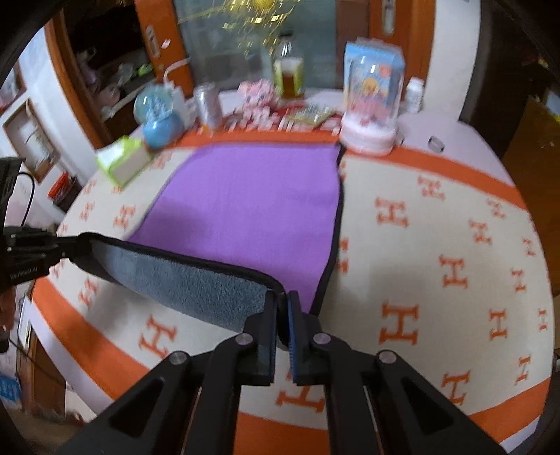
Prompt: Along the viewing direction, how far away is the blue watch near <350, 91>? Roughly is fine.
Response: can't see any blue watch

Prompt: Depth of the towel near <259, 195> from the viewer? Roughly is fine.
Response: 290 millimeters

